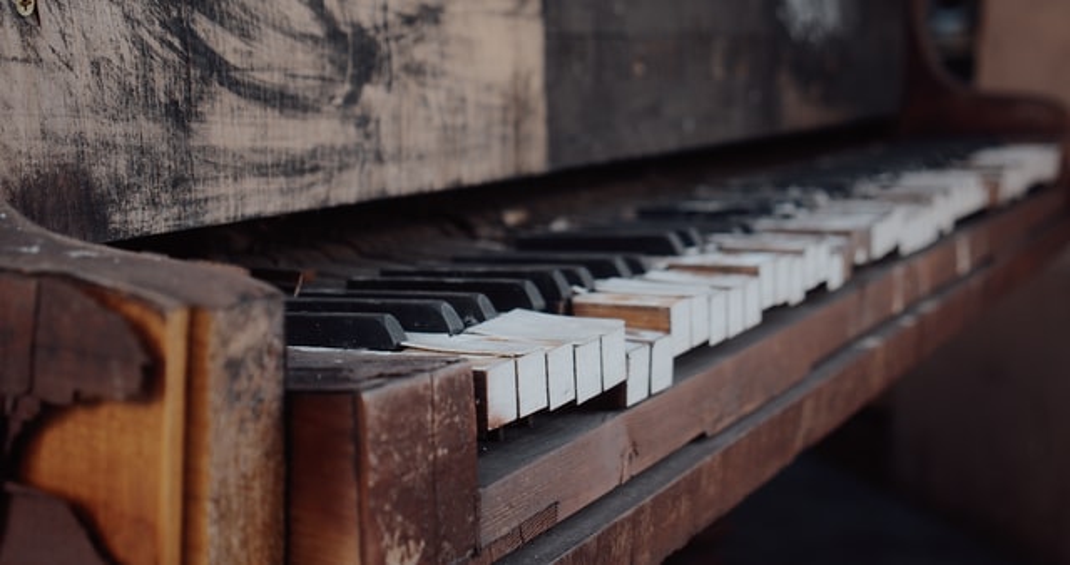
**What distance is the piano keyboard near 654,276 from the camera at? (in cm)**
187

